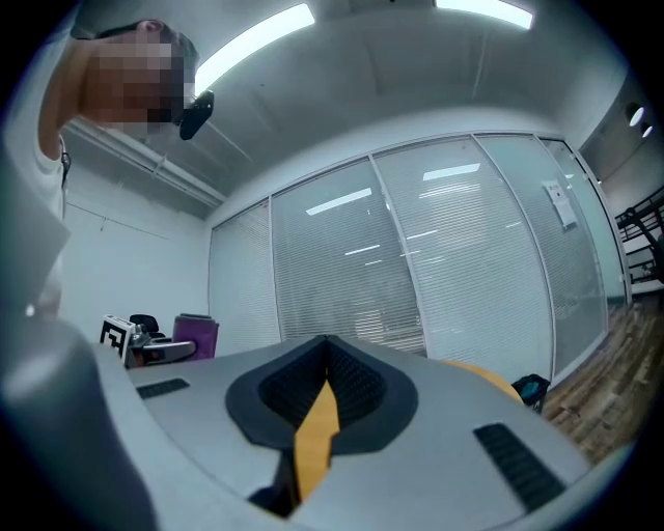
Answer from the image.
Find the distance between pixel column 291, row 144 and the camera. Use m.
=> About 1.677 m from the camera.
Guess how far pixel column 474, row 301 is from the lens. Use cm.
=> The camera is 79.8 cm from pixel column 474, row 301.
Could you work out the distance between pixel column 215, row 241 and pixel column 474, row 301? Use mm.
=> About 2726 mm apart.
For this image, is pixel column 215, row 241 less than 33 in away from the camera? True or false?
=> False
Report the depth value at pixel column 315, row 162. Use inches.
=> Approximately 57.7 in.
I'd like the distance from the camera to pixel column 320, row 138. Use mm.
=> Around 1535 mm.
